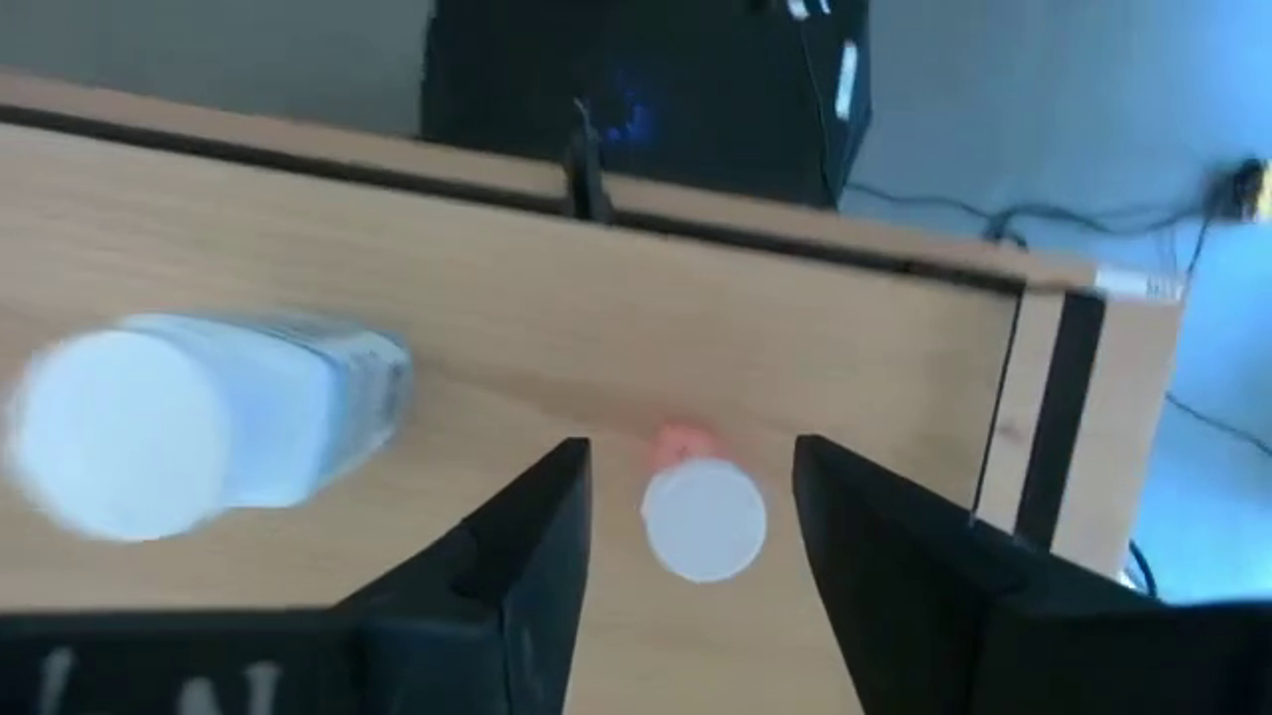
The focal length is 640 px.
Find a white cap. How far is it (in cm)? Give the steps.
Location: (116, 410)
Endpoints: (119, 330), (119, 539)
Size in pixels = 539 - 330 = 209 px
Real size: about 3.8 cm
Depth = focal length * real size / size in pixels = 640 * 3.8 / 209 = 11.6 cm
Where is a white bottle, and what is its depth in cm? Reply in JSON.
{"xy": [191, 416], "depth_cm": 11.4}
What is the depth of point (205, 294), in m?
0.190
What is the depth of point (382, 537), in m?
0.199
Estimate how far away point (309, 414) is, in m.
0.135
